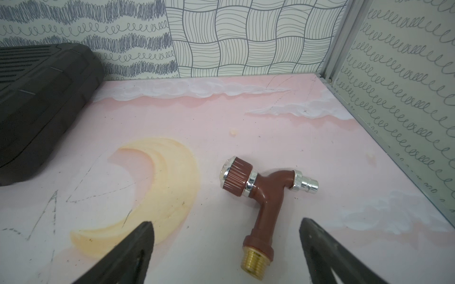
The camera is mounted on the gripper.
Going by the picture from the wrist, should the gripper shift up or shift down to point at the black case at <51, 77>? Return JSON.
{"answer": "up"}
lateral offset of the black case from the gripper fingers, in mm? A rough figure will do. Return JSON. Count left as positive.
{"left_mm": 266}
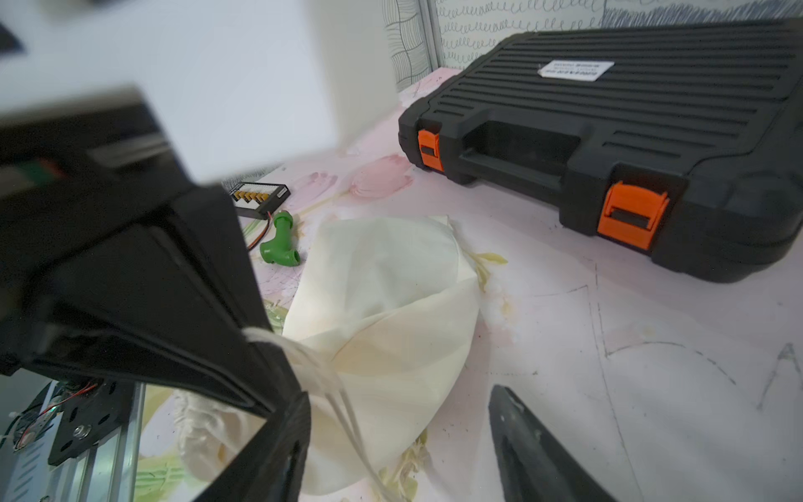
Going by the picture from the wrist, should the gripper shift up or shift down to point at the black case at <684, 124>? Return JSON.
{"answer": "up"}
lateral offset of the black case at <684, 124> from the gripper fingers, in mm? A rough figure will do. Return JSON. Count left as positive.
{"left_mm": -218}
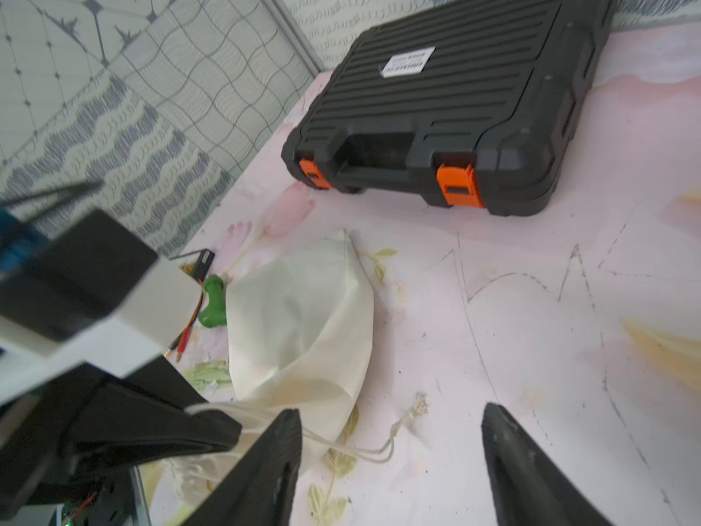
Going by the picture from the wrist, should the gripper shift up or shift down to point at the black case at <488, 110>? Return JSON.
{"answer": "up"}
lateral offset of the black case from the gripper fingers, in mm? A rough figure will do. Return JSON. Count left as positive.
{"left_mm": -87}
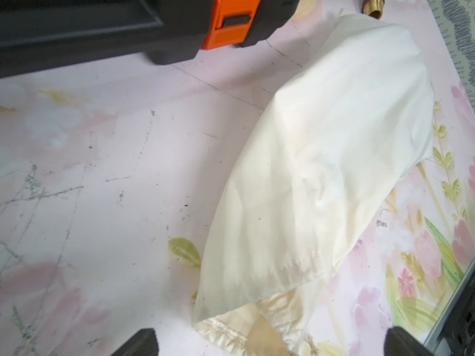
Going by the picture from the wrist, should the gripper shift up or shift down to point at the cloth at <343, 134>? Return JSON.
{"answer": "up"}
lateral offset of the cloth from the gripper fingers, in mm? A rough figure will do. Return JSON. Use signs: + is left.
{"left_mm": -58}
